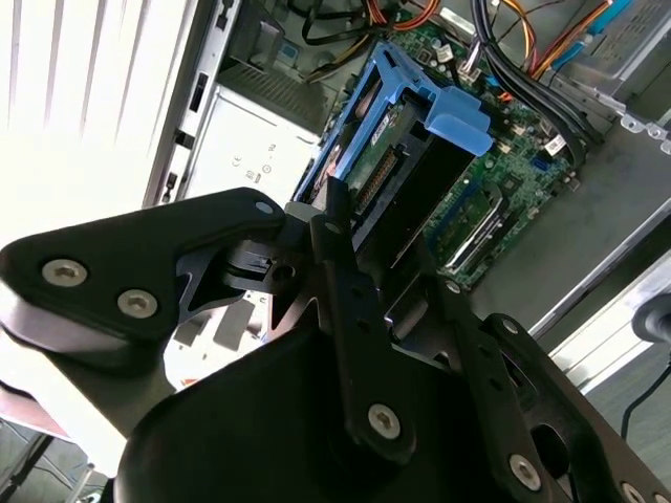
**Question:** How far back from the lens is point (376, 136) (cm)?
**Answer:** Approx. 14.5 centimetres

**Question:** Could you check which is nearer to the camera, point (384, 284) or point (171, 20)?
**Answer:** Point (384, 284)

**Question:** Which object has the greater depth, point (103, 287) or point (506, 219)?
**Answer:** Point (506, 219)

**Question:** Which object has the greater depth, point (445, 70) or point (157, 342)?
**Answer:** Point (445, 70)

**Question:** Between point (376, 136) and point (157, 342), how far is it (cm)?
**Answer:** Approx. 10.5 centimetres

